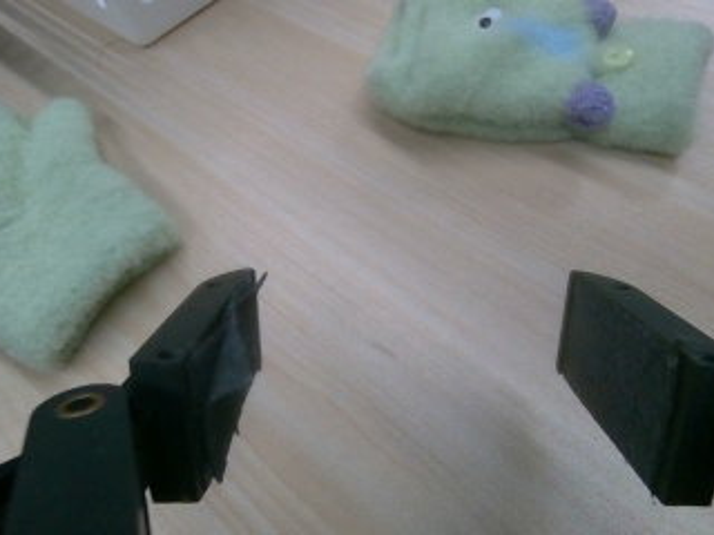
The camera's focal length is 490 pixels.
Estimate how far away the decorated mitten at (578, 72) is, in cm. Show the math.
Physical span ≈ 11.0 cm
Edges: (377, 55), (700, 83)
Span in the image = sqrt((700 - 377)^2 + (83 - 55)^2) = 324 px
Distance from the camera = focal length * physical span / span in the image = 490 * 11.0 / 324 = 16.6 cm
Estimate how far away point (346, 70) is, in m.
0.195
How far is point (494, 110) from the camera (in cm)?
15.6
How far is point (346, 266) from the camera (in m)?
0.150
